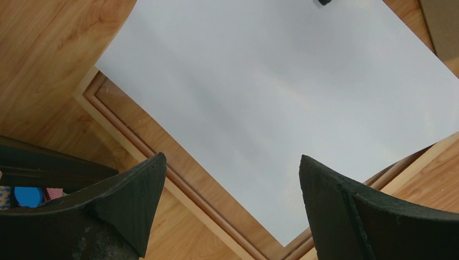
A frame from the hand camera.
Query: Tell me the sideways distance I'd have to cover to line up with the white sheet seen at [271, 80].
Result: 5.4 centimeters right
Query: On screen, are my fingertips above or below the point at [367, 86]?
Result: below
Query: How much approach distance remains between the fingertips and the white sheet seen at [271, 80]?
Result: 18.3 centimeters
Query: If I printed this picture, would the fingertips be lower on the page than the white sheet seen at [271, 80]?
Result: yes
